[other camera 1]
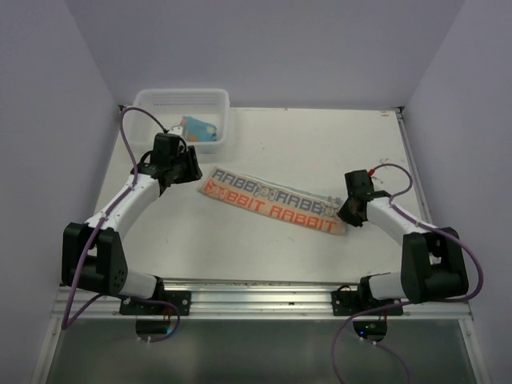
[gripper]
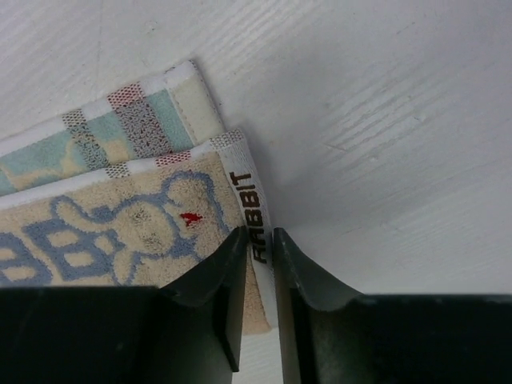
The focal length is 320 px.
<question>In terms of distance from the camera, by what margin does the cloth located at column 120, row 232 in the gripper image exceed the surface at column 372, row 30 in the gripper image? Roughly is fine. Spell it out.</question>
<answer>Two inches.</answer>
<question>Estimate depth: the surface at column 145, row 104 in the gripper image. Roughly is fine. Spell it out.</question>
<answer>Five inches.</answer>
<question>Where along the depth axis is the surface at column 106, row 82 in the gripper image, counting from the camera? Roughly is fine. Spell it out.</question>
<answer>Five inches.</answer>
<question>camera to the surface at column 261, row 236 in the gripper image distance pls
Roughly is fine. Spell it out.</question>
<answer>Six inches.</answer>
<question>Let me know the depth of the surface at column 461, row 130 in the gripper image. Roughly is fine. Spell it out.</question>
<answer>Five inches.</answer>
